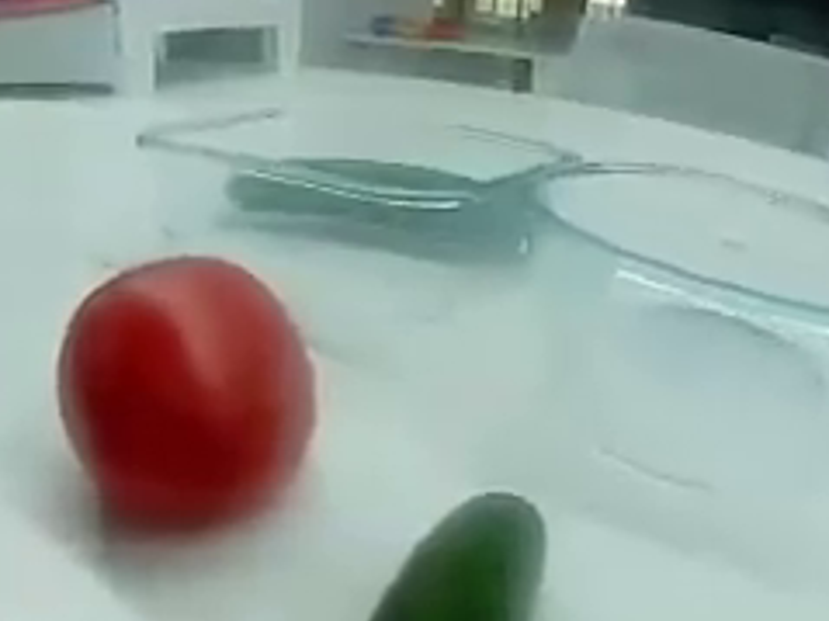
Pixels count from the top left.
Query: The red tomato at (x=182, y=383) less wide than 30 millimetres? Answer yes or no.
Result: no
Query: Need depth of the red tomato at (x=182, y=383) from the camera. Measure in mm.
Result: Roughly 158 millimetres from the viewpoint.
